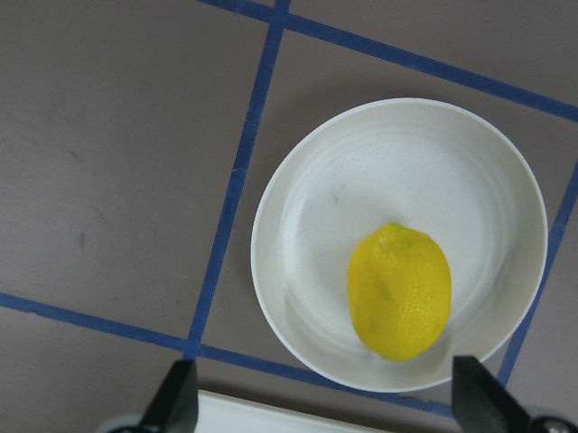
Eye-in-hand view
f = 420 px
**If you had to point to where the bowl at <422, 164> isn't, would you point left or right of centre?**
left

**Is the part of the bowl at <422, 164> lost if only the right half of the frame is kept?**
no

